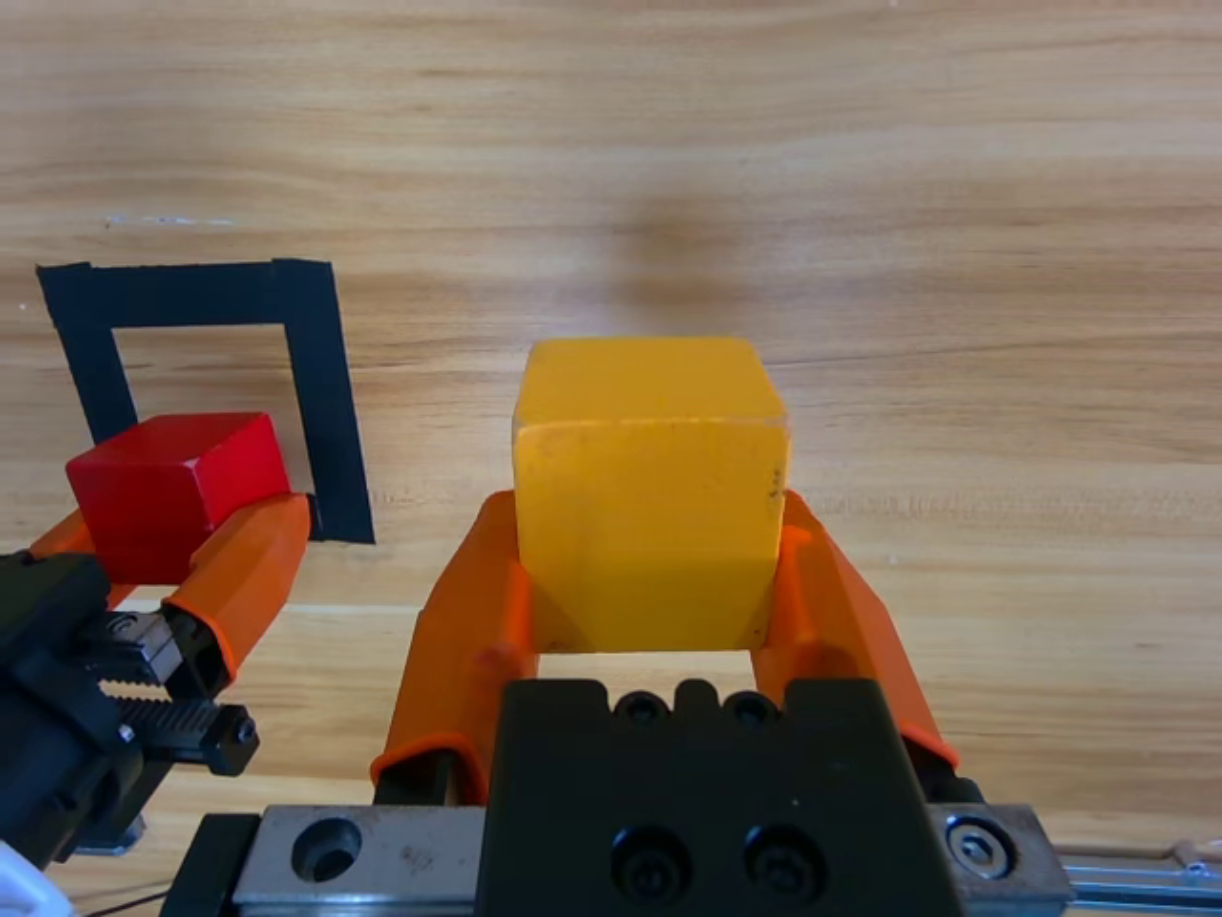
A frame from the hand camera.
Input: Could you tell me the width of the small matte yellow cube located at (652, 440)?
Output: Roughly 3.9 cm.
Input: Of the small matte yellow cube located at (652, 440) and the red cube located at (159, 486), which sits deeper in the scene?
Output: The red cube.
